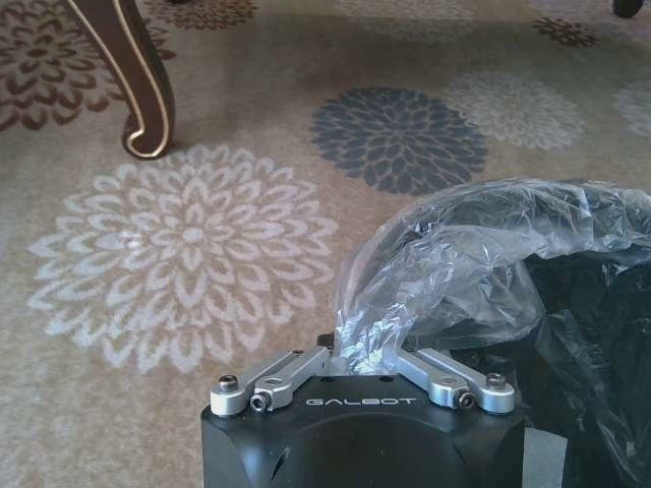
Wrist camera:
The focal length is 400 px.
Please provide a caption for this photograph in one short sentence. A robotic gripper is positioned at the edge of a lined dark container on a patterned carpet.
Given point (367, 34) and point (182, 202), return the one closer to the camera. point (182, 202)
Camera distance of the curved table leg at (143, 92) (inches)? 24.9 inches
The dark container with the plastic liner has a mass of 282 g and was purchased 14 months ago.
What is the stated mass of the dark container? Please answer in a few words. 282 g
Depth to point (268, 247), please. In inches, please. 24.8 inches
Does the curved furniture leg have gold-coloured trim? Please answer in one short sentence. Yes, the curved furniture leg has gold-coloured trim.
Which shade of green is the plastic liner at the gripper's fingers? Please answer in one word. Transparent
